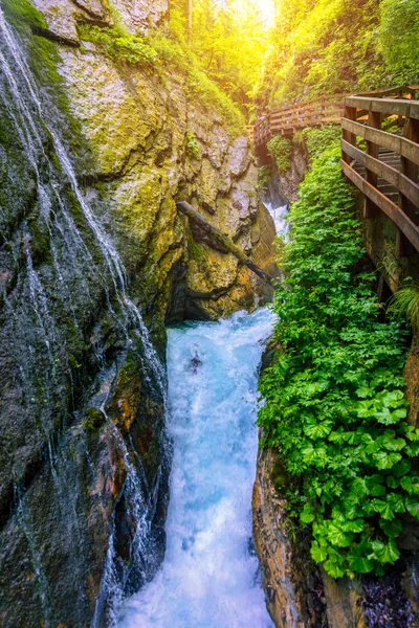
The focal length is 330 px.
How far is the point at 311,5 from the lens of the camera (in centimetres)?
1717

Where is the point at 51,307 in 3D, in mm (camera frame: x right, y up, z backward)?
(-2270, 98, -4723)

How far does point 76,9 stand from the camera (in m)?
8.38

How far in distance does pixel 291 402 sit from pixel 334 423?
72 cm

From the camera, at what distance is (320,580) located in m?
3.40

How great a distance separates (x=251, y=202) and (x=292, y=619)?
38.2 ft

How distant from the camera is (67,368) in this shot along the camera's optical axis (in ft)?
15.0

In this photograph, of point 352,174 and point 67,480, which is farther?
point 352,174

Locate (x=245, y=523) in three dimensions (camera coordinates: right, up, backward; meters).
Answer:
(0.60, -3.46, -5.41)

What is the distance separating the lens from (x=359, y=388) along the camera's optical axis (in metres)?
3.34

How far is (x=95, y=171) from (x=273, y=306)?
4.57 metres

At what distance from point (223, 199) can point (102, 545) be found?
10.3 meters

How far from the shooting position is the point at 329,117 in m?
13.0

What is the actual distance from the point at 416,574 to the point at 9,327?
15.9 ft

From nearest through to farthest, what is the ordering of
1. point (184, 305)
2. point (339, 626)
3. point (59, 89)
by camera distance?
point (339, 626) → point (59, 89) → point (184, 305)

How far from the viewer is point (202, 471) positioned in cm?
609

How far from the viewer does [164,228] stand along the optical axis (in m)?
7.68

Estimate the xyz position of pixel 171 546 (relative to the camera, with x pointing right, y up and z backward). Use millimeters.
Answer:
(-623, -3797, -5344)

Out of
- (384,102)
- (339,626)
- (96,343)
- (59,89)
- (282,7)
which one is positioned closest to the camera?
(339,626)

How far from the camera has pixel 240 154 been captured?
13.1 m

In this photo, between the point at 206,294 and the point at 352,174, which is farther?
the point at 206,294

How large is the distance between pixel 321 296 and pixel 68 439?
13.4 feet

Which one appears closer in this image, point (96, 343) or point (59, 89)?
point (96, 343)
